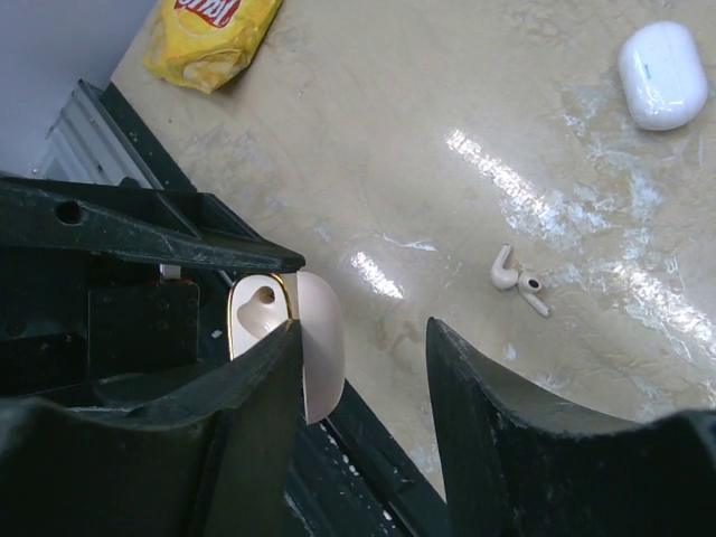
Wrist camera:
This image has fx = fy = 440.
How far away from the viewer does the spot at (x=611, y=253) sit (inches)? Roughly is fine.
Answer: It's roughly 11 in from the lens.
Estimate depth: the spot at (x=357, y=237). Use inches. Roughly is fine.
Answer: 14 in or so.
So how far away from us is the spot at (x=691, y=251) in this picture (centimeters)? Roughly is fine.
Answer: About 26 cm from the camera.
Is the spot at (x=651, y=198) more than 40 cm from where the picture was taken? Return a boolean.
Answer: false
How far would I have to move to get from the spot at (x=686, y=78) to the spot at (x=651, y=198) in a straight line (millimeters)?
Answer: About 69 mm apart.
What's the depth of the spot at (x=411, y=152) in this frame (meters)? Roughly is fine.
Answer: Depth: 0.35 m.
